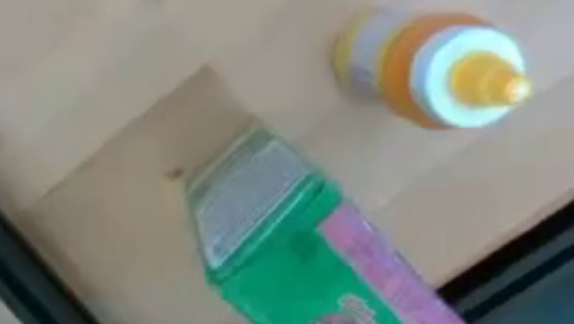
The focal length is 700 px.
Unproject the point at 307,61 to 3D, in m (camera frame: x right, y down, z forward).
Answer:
(0.007, -0.040, 0.297)

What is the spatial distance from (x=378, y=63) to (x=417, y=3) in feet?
0.232

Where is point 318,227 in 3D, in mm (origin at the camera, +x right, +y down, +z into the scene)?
(7, 17, 182)

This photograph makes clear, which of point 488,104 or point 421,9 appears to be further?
point 421,9

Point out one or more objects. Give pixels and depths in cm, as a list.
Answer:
- green carton (320, 303): 18.5 cm

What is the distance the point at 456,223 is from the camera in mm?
324

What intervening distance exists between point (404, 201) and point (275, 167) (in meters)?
0.116

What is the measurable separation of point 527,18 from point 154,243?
6.92 inches

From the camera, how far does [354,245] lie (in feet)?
0.603

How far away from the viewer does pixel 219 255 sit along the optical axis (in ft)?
0.615

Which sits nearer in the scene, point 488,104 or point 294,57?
point 488,104

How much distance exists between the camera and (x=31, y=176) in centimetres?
28.6

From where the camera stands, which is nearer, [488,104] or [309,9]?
[488,104]

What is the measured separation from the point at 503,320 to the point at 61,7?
0.239m

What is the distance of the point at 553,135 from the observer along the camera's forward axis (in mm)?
322

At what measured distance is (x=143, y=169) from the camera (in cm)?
29.4

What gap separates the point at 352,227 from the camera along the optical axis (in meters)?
0.183

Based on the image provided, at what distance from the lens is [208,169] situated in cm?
29.3
